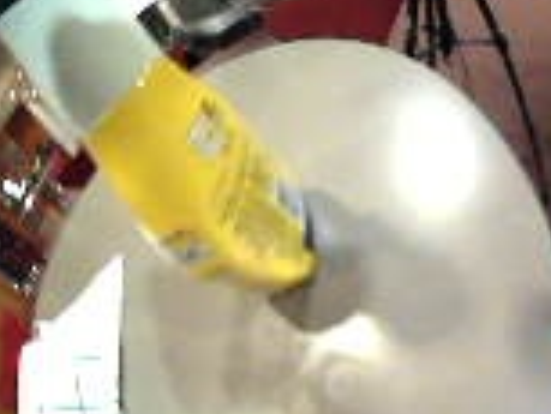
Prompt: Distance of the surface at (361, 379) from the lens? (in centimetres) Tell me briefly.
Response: The z-distance from the camera to the surface at (361, 379) is 13.6 cm.

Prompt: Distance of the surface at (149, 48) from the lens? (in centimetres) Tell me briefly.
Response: The z-distance from the camera to the surface at (149, 48) is 10.9 cm.

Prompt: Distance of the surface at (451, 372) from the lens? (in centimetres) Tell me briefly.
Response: The z-distance from the camera to the surface at (451, 372) is 11.2 cm.

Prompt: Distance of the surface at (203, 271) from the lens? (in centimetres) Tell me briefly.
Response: The z-distance from the camera to the surface at (203, 271) is 14.6 cm.

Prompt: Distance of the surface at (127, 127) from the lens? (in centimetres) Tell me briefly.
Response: The z-distance from the camera to the surface at (127, 127) is 10.6 cm.

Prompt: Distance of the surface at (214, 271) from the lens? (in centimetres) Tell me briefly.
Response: The z-distance from the camera to the surface at (214, 271) is 14.6 cm.

